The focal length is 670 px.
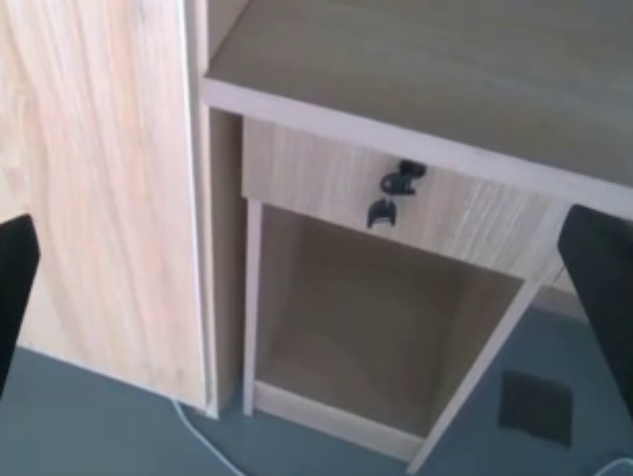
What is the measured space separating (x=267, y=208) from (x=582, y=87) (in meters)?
0.31

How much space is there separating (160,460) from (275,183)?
0.61 m

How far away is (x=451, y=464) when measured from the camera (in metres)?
1.11

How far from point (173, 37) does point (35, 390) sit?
0.78 meters

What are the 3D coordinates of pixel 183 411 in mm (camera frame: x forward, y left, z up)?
(1089, 218, -286)

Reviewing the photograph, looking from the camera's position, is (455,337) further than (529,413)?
No

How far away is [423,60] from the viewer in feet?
1.90

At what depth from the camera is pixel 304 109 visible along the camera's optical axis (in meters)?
0.54

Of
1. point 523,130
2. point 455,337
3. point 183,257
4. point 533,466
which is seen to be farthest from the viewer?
point 533,466

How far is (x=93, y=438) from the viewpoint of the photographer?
1040 mm

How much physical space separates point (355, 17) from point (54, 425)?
796mm

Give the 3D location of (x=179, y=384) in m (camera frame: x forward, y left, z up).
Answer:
(0.975, 0.201, -0.217)

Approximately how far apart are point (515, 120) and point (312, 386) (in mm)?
591

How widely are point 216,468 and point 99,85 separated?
2.260ft

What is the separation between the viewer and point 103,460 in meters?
1.02

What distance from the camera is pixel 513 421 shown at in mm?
1163

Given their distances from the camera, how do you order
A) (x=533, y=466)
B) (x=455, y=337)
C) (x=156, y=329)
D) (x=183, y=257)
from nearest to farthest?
(x=183, y=257) < (x=156, y=329) < (x=455, y=337) < (x=533, y=466)

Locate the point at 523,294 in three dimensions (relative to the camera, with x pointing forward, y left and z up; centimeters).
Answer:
(67.9, -19.6, -5.6)

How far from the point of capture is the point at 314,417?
1.05m

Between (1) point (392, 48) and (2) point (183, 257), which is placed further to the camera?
(2) point (183, 257)

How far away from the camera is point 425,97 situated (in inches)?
21.74

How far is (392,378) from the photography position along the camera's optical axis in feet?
3.43

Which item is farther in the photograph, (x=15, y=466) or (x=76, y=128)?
(x=15, y=466)
